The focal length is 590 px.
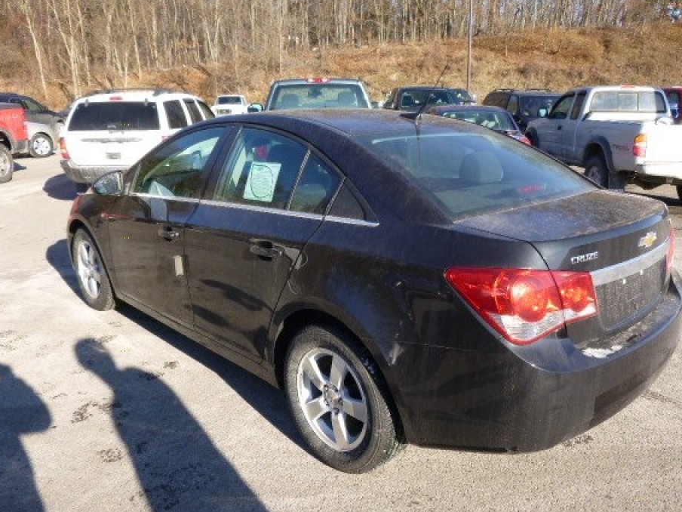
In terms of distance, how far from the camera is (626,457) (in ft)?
9.52

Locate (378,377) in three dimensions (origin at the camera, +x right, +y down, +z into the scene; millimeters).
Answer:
(164, 533, 2571)

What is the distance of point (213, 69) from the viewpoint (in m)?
51.3

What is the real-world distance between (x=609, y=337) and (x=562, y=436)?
473mm

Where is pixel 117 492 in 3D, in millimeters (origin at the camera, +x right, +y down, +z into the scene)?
(-1058, 1120, 2808)

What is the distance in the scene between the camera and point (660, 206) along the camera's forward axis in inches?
118

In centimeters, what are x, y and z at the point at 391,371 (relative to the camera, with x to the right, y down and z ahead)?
(21, 48, 246)

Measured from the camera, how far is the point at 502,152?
3.41 meters

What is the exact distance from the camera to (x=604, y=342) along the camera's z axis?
2.45 meters

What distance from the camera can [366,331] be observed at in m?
2.50

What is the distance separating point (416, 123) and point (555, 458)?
1.98 metres

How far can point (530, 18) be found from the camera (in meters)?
56.7

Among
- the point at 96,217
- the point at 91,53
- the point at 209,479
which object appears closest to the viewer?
the point at 209,479

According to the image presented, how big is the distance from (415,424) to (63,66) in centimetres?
5568

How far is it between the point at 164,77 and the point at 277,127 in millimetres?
51164

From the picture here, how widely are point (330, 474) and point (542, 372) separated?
124 cm

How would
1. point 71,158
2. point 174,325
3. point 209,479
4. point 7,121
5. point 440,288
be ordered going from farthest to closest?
point 7,121, point 71,158, point 174,325, point 209,479, point 440,288

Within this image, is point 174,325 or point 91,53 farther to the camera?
point 91,53

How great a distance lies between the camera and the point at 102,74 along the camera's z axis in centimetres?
5024

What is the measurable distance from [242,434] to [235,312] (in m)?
0.67

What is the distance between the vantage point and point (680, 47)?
140 feet

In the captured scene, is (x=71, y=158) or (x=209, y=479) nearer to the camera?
(x=209, y=479)

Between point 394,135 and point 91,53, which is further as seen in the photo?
point 91,53
